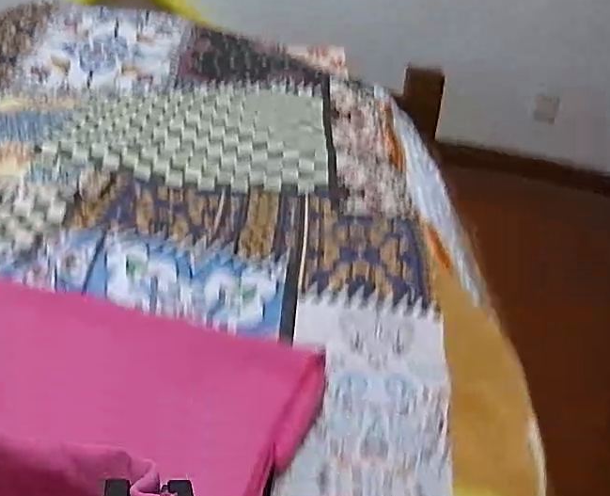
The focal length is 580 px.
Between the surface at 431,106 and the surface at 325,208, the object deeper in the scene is the surface at 431,106.
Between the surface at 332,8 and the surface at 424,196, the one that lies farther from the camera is the surface at 332,8.
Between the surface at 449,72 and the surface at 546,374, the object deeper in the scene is the surface at 449,72.
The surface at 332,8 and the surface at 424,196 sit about 116.9 cm from each other.
